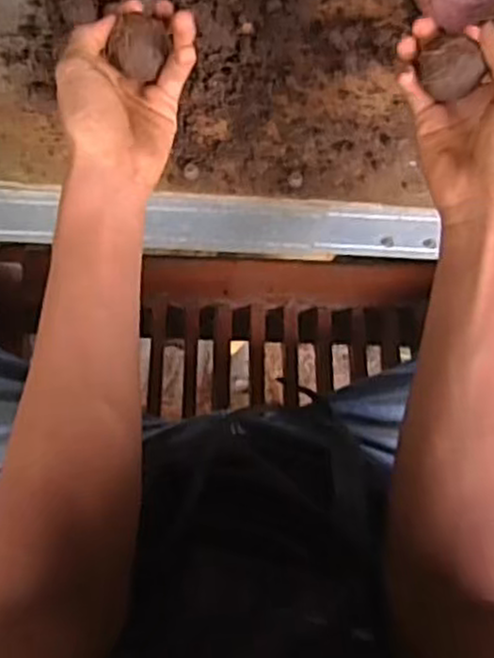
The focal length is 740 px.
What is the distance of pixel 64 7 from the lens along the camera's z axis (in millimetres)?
611

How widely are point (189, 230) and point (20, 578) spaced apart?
341 mm

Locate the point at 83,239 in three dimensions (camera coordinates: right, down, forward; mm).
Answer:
(-93, -53, 410)

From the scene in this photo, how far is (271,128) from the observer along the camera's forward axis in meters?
0.608

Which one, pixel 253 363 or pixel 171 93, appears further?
pixel 253 363

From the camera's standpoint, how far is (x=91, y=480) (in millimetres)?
383

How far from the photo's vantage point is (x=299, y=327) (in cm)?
71.6

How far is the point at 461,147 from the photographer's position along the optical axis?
0.480 m

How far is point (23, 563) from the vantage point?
0.358 m

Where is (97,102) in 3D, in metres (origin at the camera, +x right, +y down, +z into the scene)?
(-0.088, -0.134, 0.413)

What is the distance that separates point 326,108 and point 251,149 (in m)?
0.086

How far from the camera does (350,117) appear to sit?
0.629m

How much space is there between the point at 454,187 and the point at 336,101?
20.8 centimetres

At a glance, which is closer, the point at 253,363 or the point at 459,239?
the point at 459,239

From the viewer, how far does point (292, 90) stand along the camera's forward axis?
63.0 centimetres

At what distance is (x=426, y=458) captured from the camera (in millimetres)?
435

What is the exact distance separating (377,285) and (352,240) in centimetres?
7.7

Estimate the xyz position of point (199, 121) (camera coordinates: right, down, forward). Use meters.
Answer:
(-0.040, -0.178, 0.603)

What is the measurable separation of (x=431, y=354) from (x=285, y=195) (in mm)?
192

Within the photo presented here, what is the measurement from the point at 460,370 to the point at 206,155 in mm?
269
